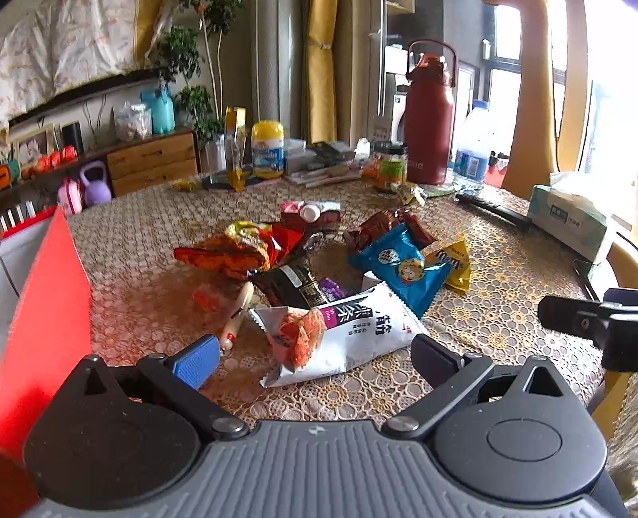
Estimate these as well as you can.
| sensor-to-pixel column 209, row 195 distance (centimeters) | 49 |
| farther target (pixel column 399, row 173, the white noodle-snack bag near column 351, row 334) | pixel column 399, row 173 |
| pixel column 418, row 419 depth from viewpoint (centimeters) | 6 |
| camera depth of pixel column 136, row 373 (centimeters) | 8 |
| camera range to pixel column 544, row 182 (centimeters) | 67 |
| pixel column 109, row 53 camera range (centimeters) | 101 |
